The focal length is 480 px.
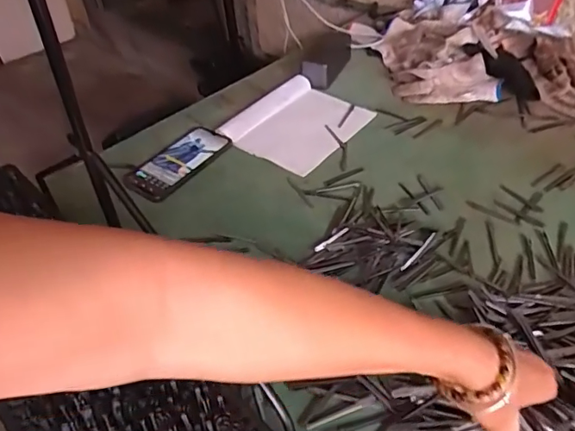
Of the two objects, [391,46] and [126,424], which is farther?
[391,46]

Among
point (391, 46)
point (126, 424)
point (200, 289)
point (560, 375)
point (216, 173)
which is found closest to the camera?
point (200, 289)

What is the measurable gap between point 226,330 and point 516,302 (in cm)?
37.3

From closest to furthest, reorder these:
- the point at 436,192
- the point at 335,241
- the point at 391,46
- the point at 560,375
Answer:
the point at 560,375 < the point at 335,241 < the point at 436,192 < the point at 391,46

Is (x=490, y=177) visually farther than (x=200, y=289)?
Yes

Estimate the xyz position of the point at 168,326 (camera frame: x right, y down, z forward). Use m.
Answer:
(-0.057, 0.053, 0.231)

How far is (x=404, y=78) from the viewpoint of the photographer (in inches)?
32.93

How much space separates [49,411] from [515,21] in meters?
0.922

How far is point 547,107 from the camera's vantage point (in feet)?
2.502

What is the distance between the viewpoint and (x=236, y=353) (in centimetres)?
26.1

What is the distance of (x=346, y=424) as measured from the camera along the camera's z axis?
43.0 cm

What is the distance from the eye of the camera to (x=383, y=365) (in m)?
0.305

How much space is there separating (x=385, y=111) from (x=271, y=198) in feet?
0.899

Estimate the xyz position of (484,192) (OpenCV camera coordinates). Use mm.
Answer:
(260, -30, 636)

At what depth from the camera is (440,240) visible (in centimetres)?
57.7

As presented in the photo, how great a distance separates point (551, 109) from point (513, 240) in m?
0.302

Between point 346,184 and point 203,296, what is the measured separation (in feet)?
1.509

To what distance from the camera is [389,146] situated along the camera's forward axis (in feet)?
2.367

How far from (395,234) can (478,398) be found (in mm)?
275

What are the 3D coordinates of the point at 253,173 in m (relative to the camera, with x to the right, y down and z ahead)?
(-0.050, -0.061, 0.706)

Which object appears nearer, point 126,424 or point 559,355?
point 126,424

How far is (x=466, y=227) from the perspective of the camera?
1.964 ft

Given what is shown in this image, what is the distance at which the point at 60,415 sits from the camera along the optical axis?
0.363 m
